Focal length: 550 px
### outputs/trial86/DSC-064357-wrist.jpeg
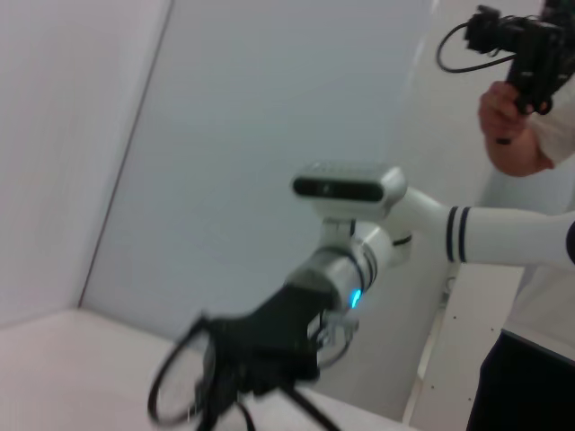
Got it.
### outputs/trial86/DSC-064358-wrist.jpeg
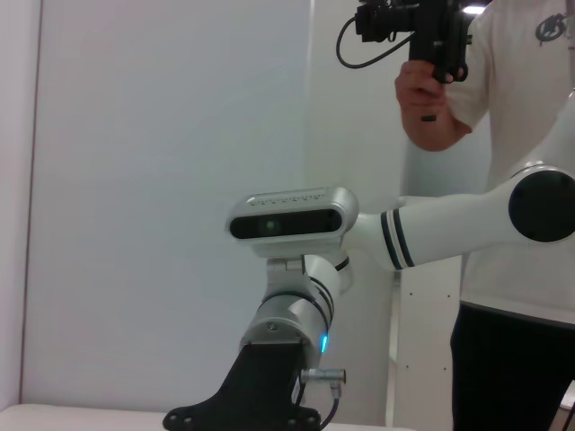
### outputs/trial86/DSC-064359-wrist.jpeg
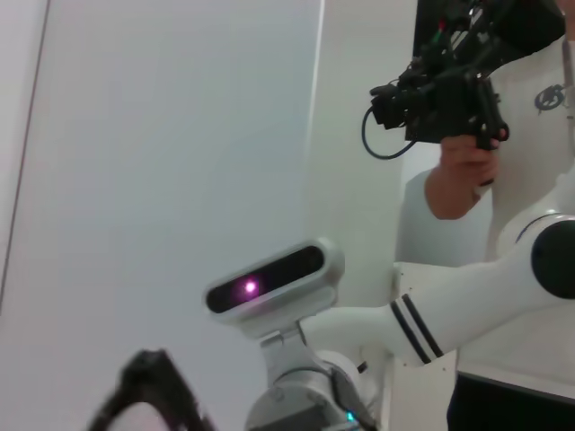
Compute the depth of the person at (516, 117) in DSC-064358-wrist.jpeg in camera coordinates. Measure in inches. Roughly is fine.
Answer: 37
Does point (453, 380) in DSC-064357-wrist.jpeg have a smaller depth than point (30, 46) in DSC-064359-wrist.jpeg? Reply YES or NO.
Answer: NO
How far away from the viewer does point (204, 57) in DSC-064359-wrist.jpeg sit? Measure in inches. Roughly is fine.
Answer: 31
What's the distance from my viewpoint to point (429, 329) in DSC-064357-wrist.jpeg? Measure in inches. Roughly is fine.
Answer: 74
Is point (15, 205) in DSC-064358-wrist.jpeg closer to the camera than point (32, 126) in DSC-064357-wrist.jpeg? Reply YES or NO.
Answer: NO
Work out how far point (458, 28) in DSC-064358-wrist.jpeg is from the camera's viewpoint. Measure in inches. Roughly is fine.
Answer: 26
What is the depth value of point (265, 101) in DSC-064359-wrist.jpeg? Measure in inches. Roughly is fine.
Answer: 31
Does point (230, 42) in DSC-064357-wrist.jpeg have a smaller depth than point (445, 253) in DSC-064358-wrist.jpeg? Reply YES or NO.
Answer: NO
